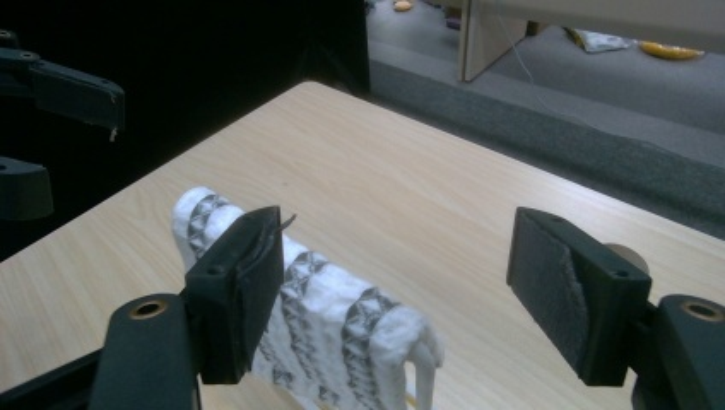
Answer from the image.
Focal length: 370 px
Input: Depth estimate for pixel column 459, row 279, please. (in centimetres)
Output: 36.2 cm, roughly.
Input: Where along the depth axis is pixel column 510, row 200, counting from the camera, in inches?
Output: Roughly 16.6 in.
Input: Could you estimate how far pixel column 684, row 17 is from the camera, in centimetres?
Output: Estimated at 111.0 cm.
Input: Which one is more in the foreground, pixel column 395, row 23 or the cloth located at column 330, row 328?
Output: The cloth located at column 330, row 328 is the nearer one.
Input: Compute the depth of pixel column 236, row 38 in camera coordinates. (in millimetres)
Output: Depth: 1229 mm.
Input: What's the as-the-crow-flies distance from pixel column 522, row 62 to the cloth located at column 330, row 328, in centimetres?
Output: The distance is about 192.2 cm.
